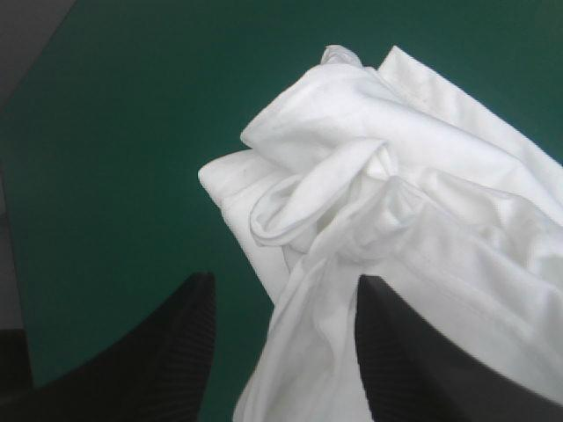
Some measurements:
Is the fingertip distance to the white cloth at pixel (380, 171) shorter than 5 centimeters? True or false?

false

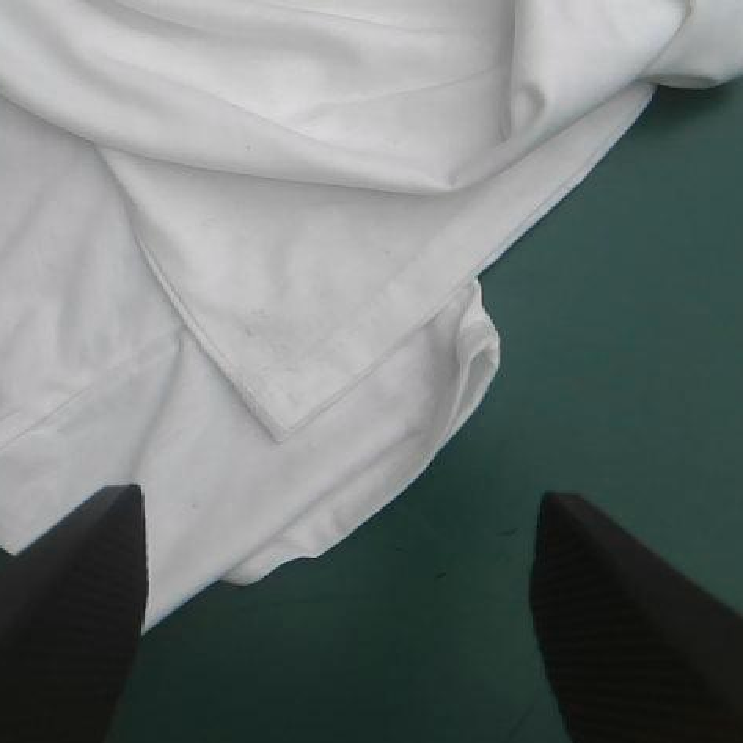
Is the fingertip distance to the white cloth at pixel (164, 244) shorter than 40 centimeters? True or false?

true

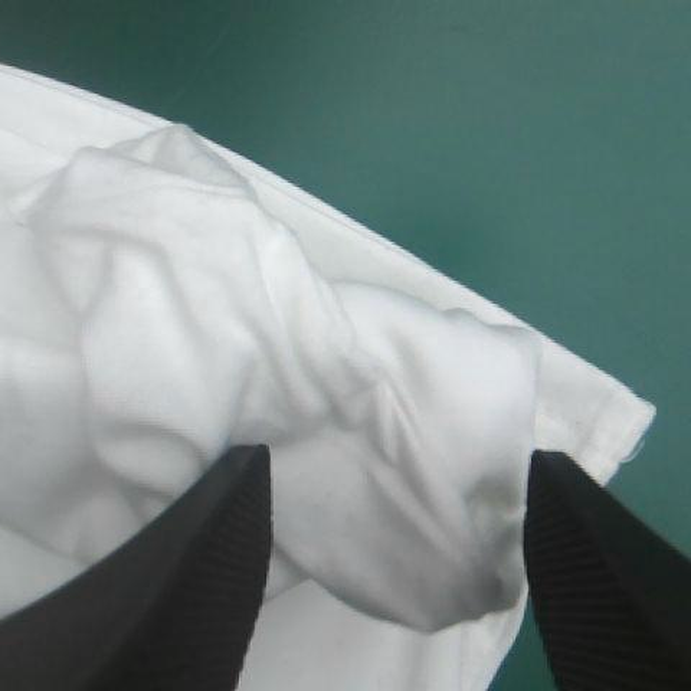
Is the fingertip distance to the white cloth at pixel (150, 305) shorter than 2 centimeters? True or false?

false

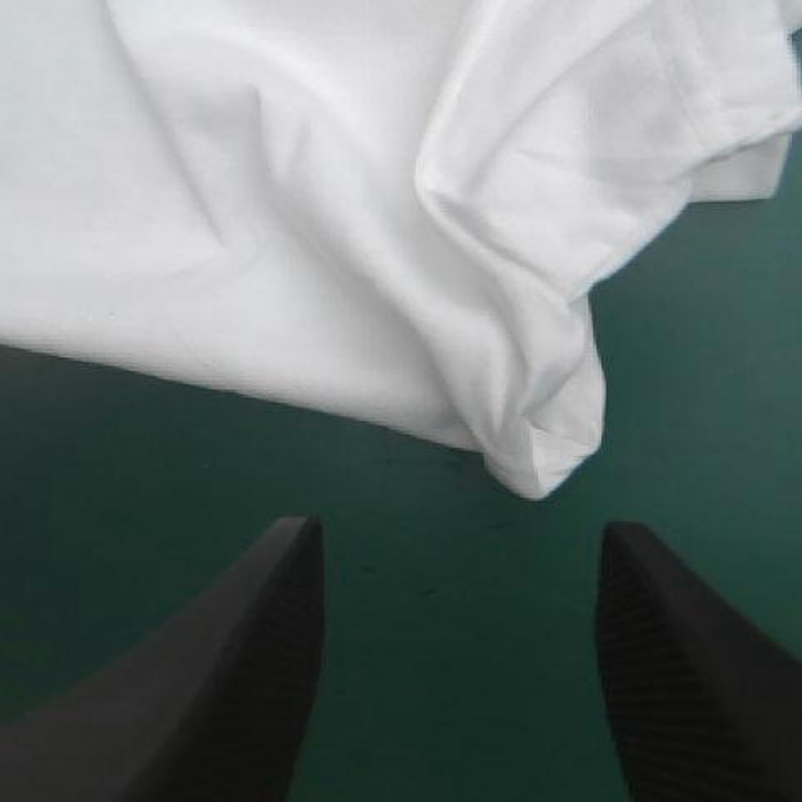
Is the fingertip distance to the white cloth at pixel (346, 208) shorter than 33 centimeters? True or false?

true

